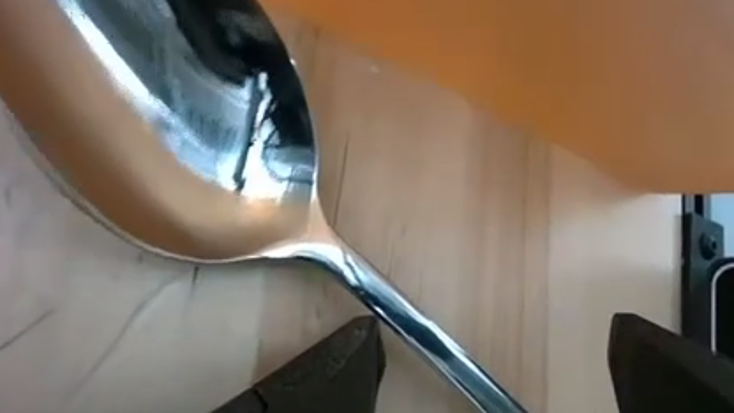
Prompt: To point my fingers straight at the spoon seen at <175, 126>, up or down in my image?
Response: up

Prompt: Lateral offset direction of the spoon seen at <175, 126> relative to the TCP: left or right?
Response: left

